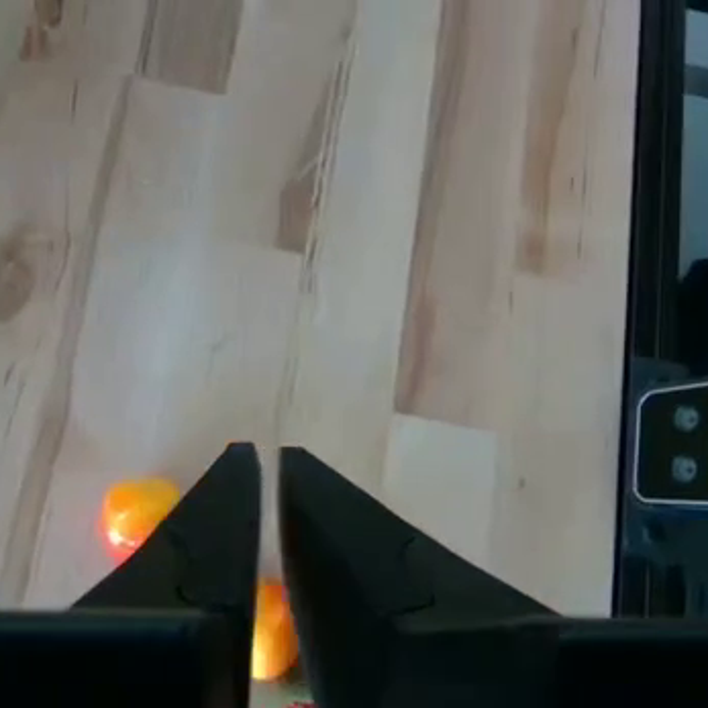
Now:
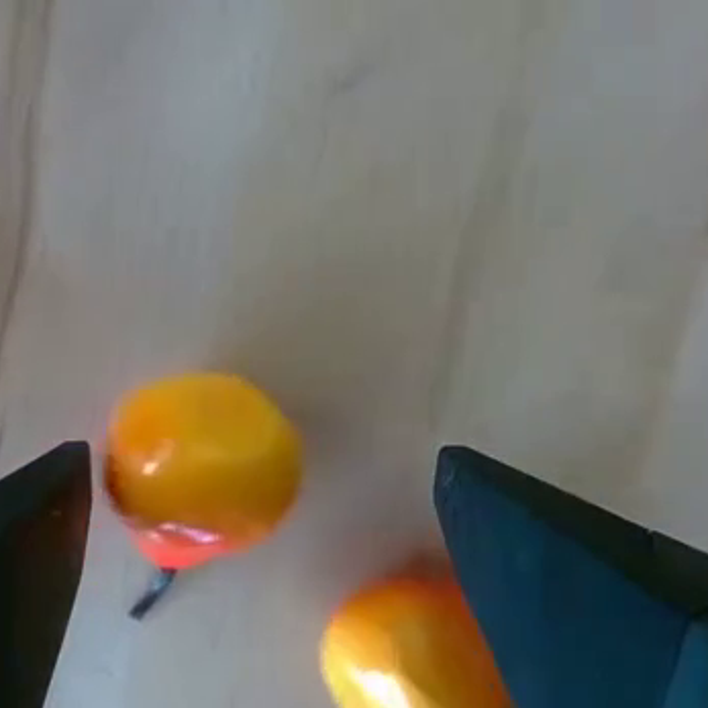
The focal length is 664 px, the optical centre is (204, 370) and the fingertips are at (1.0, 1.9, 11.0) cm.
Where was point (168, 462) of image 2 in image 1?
[131, 514]
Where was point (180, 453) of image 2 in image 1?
[136, 510]
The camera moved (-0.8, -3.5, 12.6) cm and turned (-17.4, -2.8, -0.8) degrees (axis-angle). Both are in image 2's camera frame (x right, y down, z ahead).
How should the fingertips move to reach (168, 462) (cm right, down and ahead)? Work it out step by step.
In image 1: (131, 514)
Lens distortion: small
Without the rotation = (131, 514) rotated by (17.4, 2.8, 0.8) degrees = (164, 309)
Disparity in y = 309 - 462 = -153 px
Pixels from centre = 309 - 370 = -61 px
Depth = (focal length · move down - pixels from centre · move ahead) / disparity = (664 · (-3.5) - (-61) · 12.6) / (-153) = (-2324 - (-768.6)) / (-153) = -1555.4 / (-153) = 10.2 cm
Right of the camera = (x - centre x) · depth / focal length = (168 - 204) · 10.2 / 664 = -0.6 cm
Down from the camera = (y - centre y) · depth / focal length = (462 - 370) · 10.2 / 664 = 1.4 cm
Offset = (right, down, depth) - fingertips = (-0.6, 1.4, 10.2) - (1.0, 1.9, 11.0) = (-1.6, -0.5, -0.8) cm
Between the fingers? yes
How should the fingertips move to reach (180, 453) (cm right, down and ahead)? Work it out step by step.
In image 1: (136, 510)
Lens distortion: small
Without the rotation = (136, 510) rotated by (17.4, 2.8, 0.8) degrees = (169, 305)
Disparity in y = 305 - 453 = -148 px
Pixels from centre = 305 - 370 = -65 px
Depth = (focal length · move down - pixels from centre · move ahead) / disparity = (664 · (-3.5) - (-65) · 12.6) / (-148) = (-2324 - (-819)) / (-148) = -1505 / (-148) = 10.2 cm
Right of the camera = (x - centre x) · depth / focal length = (180 - 204) · 10.2 / 664 = -0.4 cm
Down from the camera = (y - centre y) · depth / focal length = (453 - 370) · 10.2 / 664 = 1.3 cm
Offset = (right, down, depth) - fingertips = (-0.4, 1.3, 10.2) - (1.0, 1.9, 11.0) = (-1.4, -0.6, -0.8) cm
Between the fingers? yes
